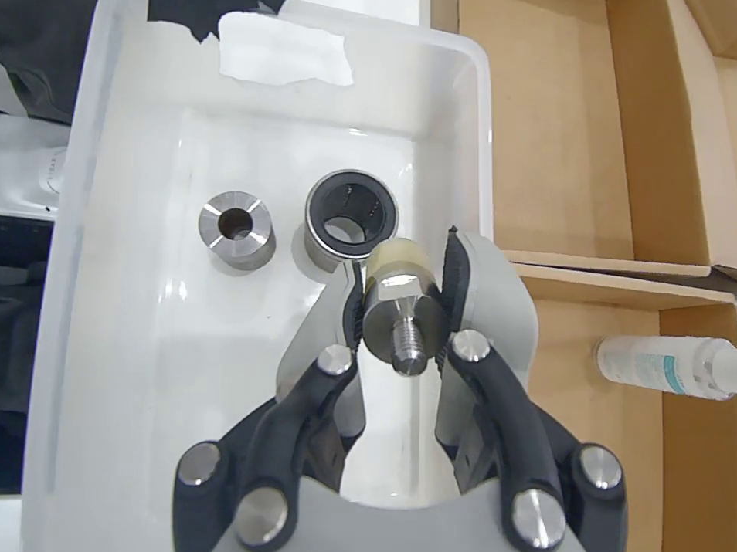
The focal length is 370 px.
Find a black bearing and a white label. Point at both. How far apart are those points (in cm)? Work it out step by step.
Black bearing: pixel (349, 217), depth ≈ 23.8 cm
White label: pixel (283, 50), depth ≈ 20.8 cm
Difference in the image plane ≈ 9.8 cm
Depth difference = 23.8 − 20.8 = 3.0 cm
Distance = √(difference in the image plane² + depth difference²) = √(9.8² + 3.0²) = 10.2 cm
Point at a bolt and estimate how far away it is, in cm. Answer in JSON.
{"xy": [395, 315], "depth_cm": 10.7}
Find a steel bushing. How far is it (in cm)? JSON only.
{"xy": [235, 230], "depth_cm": 21.6}
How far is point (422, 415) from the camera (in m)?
0.265
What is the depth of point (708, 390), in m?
0.226
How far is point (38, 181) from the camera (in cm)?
41.0
